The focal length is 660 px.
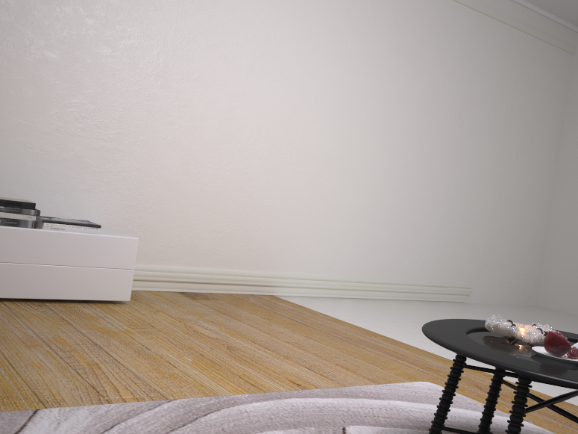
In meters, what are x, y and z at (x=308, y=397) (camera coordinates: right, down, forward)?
(0.08, 0.73, 2.70)

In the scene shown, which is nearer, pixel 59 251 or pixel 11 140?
pixel 59 251

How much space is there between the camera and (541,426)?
2.77 m

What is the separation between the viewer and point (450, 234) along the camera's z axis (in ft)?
21.5

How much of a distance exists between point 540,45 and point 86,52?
16.2ft

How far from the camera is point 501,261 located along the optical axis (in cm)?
708

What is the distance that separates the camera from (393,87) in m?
5.93

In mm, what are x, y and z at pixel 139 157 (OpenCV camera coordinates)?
(-1041, -412, 4660)

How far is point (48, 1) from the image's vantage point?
13.8ft

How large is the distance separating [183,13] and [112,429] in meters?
3.38

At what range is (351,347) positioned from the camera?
3.81 meters

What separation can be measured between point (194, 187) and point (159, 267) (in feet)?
2.08

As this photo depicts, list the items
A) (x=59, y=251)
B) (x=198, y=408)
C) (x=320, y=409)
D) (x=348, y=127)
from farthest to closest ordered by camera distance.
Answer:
(x=348, y=127) > (x=59, y=251) > (x=320, y=409) > (x=198, y=408)

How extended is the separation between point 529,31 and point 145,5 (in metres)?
4.28

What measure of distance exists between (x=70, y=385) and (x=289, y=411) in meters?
0.82

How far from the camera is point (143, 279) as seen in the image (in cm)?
474

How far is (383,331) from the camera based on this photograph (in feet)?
14.9

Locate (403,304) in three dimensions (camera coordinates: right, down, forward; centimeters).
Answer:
(106, 80, 605)

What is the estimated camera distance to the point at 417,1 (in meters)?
5.99

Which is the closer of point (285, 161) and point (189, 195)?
point (189, 195)

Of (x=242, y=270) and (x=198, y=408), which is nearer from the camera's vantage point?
(x=198, y=408)

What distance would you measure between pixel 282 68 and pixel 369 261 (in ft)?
6.28

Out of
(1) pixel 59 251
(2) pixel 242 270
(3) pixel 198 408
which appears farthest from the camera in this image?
(2) pixel 242 270
